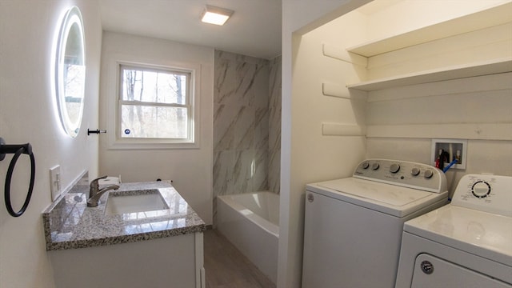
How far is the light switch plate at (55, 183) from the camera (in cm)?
96.9
